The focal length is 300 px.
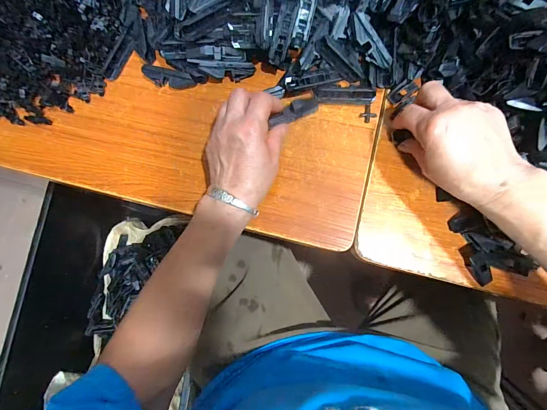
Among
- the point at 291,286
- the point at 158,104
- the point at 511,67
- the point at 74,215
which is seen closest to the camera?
the point at 511,67

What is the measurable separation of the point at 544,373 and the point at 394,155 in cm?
92.4

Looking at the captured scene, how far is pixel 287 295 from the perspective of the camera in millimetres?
451

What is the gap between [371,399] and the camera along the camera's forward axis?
0.240 meters

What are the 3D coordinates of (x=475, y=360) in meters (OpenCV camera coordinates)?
(0.269, 0.207, 0.396)

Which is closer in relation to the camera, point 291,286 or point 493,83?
point 493,83

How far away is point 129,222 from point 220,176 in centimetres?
68.0

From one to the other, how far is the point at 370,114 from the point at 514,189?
0.583ft

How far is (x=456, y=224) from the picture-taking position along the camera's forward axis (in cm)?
33.8

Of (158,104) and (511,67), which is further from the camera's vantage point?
(158,104)

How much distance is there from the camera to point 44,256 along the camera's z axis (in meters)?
0.692

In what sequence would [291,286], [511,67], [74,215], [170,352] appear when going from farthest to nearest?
[74,215], [291,286], [511,67], [170,352]

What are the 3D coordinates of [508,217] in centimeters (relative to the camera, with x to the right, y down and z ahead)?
(19.7, 1.0, 24.9)

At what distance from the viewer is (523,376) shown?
33.86 inches

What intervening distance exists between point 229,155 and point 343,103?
17.2 centimetres

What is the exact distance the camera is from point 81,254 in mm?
805

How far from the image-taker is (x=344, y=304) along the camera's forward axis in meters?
0.884

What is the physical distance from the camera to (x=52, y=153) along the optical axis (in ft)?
1.336

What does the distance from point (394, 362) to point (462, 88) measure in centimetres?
32.3

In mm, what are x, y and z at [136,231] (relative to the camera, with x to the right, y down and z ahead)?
(-403, 77, 874)

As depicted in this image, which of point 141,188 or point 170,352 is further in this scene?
point 141,188

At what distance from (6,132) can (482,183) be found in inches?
22.76

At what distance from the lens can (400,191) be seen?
355mm
